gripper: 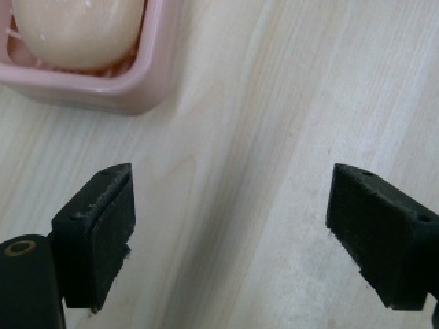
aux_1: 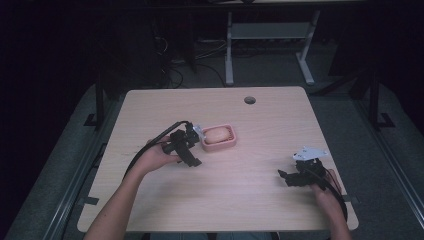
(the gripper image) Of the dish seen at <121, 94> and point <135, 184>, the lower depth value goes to the dish seen at <121, 94>.
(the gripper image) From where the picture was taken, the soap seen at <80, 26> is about 11.6 centimeters away.
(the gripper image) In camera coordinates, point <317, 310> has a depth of 15.4 centimeters.
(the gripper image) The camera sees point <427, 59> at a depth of 16.1 centimeters.
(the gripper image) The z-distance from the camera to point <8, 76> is 12.5 centimeters.
